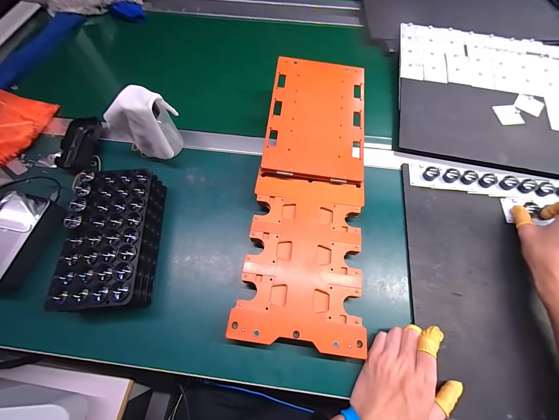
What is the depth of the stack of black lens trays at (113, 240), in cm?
34.3
